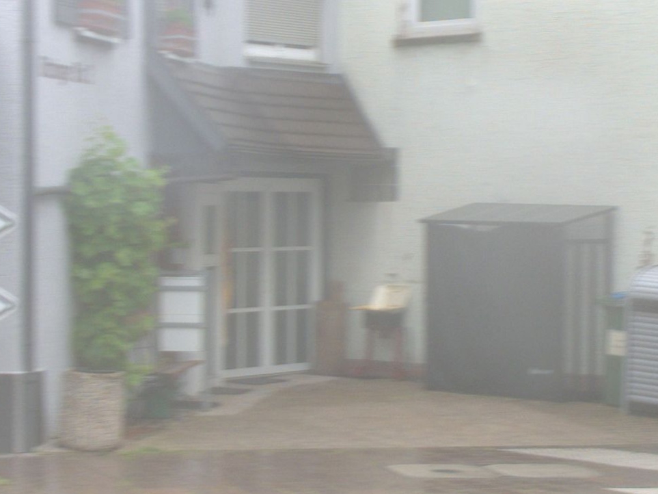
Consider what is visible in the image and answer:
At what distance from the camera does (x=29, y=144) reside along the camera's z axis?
17696 mm

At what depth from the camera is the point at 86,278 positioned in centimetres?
1869

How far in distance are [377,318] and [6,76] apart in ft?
28.1

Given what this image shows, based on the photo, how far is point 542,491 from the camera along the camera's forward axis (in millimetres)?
15813

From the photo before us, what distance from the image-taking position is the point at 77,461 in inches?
713

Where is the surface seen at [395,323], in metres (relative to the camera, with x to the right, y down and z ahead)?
(0.70, 0.80, 24.72)

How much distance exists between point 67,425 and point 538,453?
12.2ft

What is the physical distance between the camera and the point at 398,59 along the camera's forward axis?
25.1 metres

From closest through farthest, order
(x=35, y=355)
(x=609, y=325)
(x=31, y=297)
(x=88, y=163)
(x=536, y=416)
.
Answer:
1. (x=31, y=297)
2. (x=35, y=355)
3. (x=88, y=163)
4. (x=536, y=416)
5. (x=609, y=325)

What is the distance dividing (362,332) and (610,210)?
3528mm

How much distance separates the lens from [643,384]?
21.7 m

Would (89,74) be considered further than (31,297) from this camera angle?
Yes

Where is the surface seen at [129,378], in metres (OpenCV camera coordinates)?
(-1.52, 1.00, 17.82)

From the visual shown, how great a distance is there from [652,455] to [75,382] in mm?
4587

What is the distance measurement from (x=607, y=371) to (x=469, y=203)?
8.32ft

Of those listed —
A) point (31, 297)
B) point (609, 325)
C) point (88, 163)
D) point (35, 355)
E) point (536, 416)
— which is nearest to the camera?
point (31, 297)

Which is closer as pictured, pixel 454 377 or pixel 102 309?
pixel 102 309

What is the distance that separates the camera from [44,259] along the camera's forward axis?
17752mm

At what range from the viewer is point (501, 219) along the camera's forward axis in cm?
2418

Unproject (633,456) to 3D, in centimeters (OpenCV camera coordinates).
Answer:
(241, 164, 1859)

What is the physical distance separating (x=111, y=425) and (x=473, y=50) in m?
7.91

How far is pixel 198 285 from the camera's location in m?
21.2

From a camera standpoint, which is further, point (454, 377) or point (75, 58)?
point (454, 377)
